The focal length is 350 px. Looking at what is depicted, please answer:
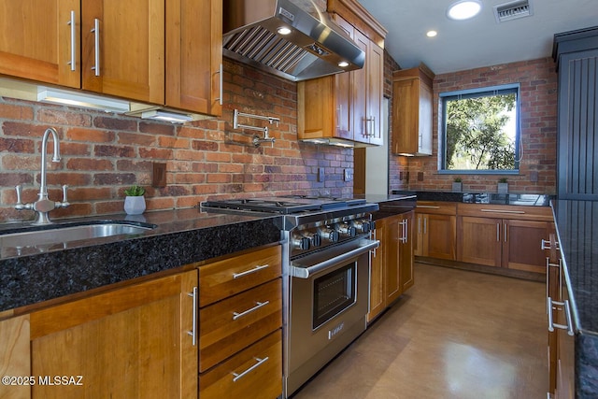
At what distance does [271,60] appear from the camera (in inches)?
87.4

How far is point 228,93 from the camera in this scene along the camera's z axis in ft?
7.14

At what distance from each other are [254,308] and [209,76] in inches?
42.6

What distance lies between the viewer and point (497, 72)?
14.5ft

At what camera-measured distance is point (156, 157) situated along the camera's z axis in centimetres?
179

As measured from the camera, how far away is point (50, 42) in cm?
110

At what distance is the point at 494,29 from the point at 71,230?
4.35m

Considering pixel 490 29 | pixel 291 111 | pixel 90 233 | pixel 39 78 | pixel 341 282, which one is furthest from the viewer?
pixel 490 29

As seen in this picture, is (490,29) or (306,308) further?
(490,29)

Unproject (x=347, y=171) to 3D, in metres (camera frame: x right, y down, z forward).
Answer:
(0.49, -0.29, 3.51)

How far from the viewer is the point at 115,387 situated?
99 cm

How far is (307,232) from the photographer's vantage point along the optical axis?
5.67 ft

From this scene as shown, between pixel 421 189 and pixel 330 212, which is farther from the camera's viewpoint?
pixel 421 189

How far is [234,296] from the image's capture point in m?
1.36

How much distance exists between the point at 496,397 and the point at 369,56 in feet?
8.58

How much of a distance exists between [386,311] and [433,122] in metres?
3.05

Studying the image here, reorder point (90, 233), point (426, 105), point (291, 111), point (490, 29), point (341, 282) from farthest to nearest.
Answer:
point (426, 105)
point (490, 29)
point (291, 111)
point (341, 282)
point (90, 233)

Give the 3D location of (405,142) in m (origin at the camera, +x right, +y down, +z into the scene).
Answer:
(1.38, -0.74, 4.48)

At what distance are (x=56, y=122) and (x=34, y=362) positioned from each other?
999 mm

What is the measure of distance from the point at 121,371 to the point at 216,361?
37 centimetres

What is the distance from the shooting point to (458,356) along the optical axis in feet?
7.13

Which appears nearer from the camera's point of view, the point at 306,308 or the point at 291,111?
the point at 306,308

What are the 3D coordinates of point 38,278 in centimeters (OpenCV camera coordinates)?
(-60, 18, 79)
